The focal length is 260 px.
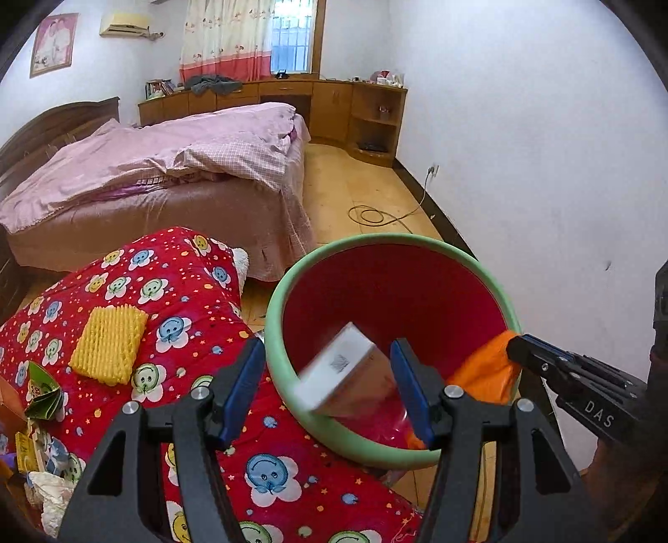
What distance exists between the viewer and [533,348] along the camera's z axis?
131 mm

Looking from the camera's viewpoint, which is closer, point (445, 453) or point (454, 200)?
point (445, 453)

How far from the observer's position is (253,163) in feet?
2.204

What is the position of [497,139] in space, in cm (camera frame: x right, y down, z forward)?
(75.3, -62.0, 86.4)

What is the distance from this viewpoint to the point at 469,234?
1164 millimetres

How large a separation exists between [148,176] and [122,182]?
0.422ft

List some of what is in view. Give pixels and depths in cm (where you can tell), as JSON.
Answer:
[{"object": "blurred small box", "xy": [346, 371]}, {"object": "red flower-print quilt", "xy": [201, 283], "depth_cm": 24.5}, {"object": "yellow foam net", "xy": [108, 344]}, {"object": "coiled cable", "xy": [375, 215]}, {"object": "white wall", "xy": [542, 166]}]

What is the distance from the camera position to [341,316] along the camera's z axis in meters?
0.334

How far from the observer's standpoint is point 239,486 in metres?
0.114

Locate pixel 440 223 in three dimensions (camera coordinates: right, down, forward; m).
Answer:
(0.666, -0.323, 1.441)

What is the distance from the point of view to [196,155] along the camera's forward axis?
63.9 cm

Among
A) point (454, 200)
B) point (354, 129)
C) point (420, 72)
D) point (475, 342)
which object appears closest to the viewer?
point (475, 342)

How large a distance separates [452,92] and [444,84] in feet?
0.424

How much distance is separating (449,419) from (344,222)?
1438 millimetres

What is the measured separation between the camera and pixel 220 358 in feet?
0.598

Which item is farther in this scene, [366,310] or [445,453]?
[366,310]

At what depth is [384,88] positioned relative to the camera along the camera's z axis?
72.95 inches

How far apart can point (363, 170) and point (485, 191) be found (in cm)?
135.8
